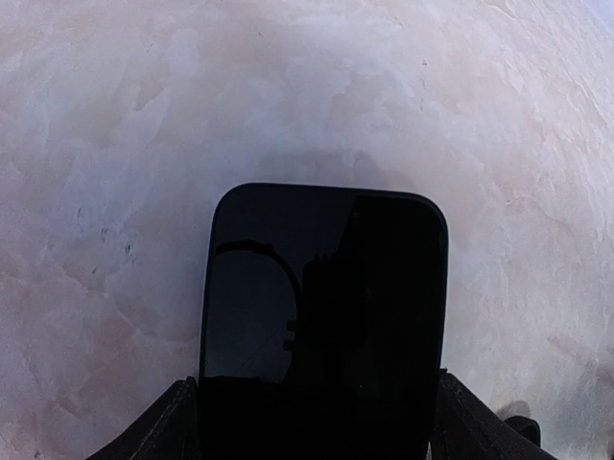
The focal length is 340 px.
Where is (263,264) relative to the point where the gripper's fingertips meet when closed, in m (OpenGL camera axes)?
(-0.014, 0.041, -0.001)

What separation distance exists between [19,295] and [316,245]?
10.5 cm

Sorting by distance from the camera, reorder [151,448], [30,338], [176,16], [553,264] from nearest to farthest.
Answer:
[151,448] → [30,338] → [176,16] → [553,264]

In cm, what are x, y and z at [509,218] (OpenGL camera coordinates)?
(9.6, 0.6, -14.2)

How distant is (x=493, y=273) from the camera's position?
0.441 ft

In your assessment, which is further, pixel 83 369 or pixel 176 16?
pixel 176 16

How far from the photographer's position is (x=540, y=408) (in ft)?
0.436

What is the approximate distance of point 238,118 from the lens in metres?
0.116

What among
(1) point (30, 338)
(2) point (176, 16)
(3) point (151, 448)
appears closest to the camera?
(3) point (151, 448)

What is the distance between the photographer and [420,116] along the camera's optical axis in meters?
0.137

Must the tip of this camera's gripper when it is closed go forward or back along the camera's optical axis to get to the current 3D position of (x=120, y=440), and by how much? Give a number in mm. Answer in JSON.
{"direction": "back", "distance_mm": 36}

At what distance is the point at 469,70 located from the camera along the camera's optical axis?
5.99 inches

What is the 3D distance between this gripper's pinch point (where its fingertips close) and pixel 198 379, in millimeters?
37

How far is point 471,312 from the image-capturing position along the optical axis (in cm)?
12.8

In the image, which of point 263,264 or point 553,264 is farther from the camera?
point 553,264

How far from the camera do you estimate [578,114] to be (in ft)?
0.591

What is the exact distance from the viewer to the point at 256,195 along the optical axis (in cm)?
9.9

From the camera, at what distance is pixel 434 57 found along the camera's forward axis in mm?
147

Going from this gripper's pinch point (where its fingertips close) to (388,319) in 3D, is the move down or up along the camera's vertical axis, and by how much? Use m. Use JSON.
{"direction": "up", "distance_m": 0.026}

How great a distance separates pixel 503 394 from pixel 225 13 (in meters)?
0.211

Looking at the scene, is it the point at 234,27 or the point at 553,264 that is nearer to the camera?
the point at 234,27

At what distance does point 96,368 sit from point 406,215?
0.111 meters

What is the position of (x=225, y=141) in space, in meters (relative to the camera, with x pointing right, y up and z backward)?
(-0.029, 0.031, -0.114)

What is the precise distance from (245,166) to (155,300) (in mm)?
54

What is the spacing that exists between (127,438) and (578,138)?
27.8 cm

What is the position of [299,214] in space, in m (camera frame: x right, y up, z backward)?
(-0.002, 0.005, -0.098)

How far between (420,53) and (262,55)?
78 millimetres
